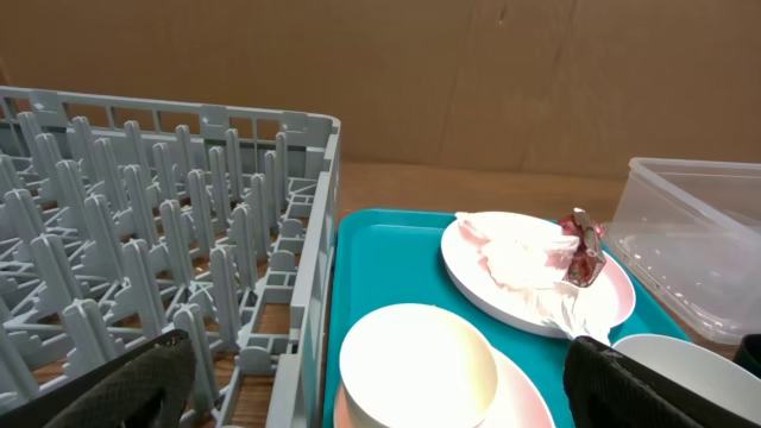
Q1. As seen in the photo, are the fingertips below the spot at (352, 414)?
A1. no

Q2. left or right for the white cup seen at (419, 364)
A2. right

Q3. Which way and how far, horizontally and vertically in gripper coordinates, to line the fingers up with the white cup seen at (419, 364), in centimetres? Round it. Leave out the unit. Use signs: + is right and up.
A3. (+2, -8)

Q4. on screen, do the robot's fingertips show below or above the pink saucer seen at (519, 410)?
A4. above

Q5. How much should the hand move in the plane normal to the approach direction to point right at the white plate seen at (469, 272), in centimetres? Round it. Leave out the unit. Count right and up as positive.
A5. (+9, -14)

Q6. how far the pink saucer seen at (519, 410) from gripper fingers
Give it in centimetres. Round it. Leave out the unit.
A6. 17

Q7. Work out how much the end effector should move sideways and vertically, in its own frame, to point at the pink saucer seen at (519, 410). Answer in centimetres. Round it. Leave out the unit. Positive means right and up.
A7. (+8, -13)

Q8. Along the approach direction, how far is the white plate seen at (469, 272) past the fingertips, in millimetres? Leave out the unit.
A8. 244

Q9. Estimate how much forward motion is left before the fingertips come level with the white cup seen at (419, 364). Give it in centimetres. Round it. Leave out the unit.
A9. 7

